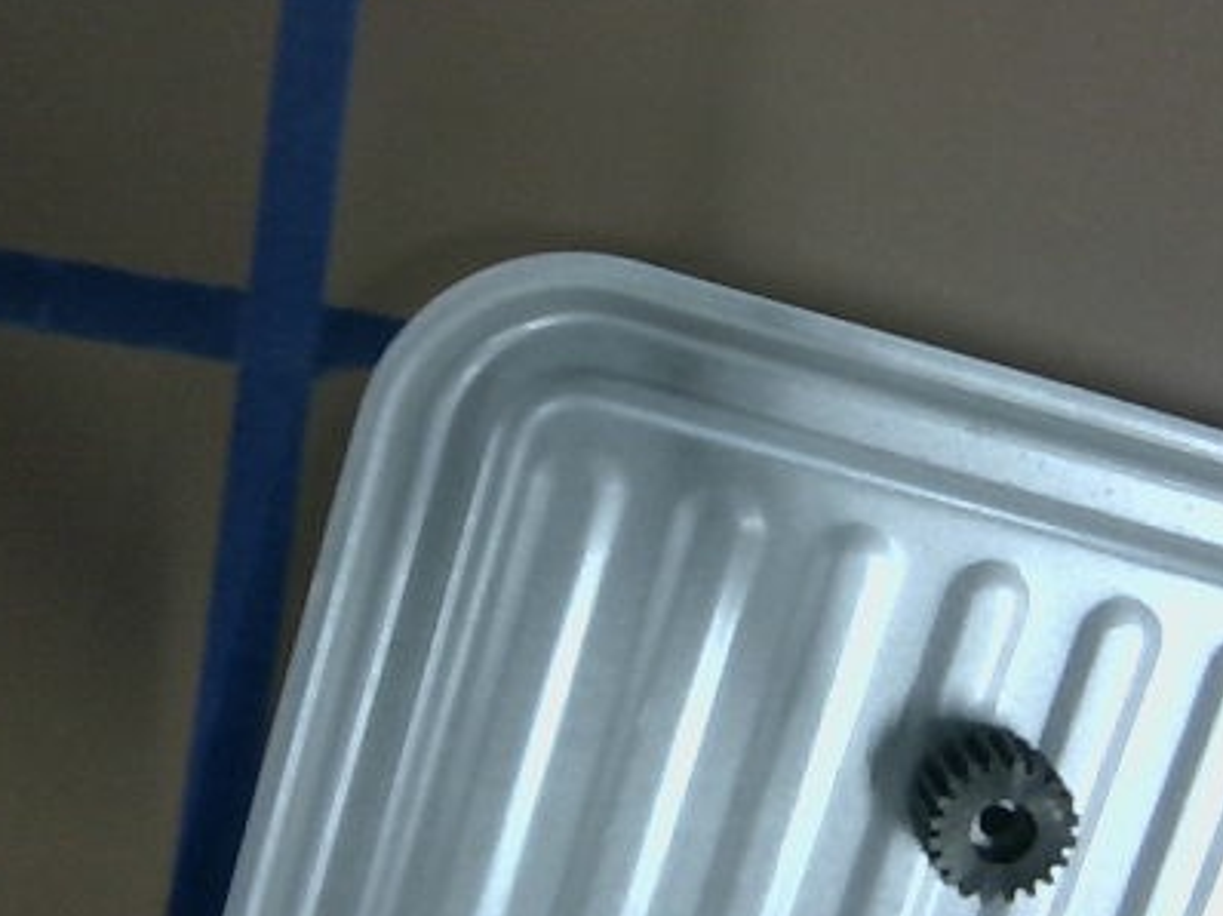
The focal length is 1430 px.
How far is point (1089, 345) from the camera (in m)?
0.199
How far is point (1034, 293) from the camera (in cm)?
19.7
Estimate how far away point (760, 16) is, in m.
0.189
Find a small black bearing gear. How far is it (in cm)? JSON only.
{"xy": [994, 816], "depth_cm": 19.8}
